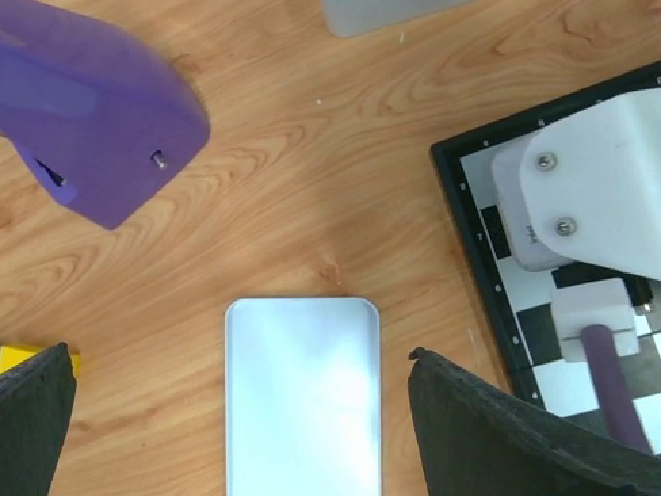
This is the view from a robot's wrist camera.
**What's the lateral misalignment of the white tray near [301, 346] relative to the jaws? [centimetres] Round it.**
Approximately 4 centimetres right.

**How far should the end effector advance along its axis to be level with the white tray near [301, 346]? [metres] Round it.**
0.13 metres along the approach axis.

